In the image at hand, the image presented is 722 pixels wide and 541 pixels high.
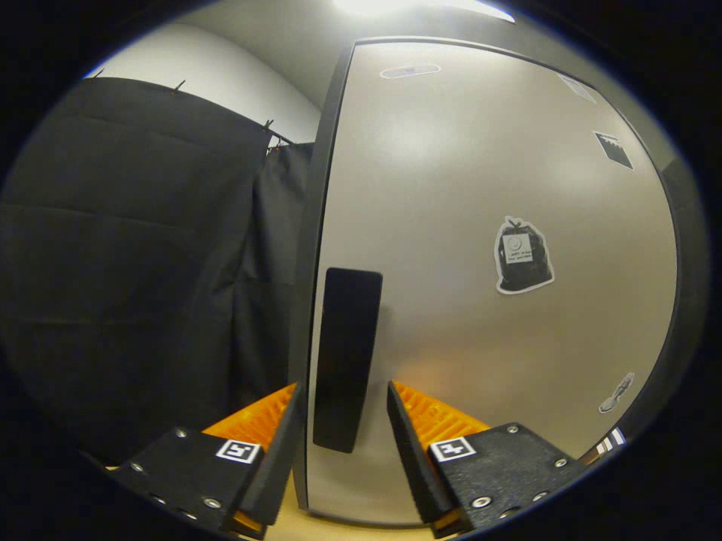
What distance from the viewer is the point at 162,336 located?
0.604 m

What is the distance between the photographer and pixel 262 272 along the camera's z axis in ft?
2.807

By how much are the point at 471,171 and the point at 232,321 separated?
950mm

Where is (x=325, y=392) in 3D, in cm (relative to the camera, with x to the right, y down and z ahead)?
(-2.4, 9.8, 15.0)

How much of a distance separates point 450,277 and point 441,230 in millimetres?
38

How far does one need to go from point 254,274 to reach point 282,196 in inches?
16.07

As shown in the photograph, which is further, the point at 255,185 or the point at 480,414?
the point at 255,185

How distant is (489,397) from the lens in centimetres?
13.0

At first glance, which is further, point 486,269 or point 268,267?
point 268,267

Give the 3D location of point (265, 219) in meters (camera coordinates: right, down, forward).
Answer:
(-0.391, -0.240, 0.920)

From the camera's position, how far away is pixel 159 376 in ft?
1.801

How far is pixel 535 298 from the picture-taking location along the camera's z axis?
128 millimetres

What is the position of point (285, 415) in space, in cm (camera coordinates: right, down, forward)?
(-3.8, 8.7, 10.1)

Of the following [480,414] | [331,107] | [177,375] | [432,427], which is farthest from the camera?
[177,375]

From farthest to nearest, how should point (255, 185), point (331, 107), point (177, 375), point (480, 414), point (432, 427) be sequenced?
1. point (255, 185)
2. point (177, 375)
3. point (331, 107)
4. point (480, 414)
5. point (432, 427)

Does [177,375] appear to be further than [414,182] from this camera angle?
Yes

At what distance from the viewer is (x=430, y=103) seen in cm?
17.0

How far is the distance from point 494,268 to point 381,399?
0.133 meters

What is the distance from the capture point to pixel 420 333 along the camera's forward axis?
15.7 centimetres

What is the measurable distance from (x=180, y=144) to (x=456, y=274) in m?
1.098

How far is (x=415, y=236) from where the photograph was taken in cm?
16.7

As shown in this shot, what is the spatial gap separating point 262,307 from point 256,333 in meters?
0.118

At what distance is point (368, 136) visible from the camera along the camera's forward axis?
0.624ft
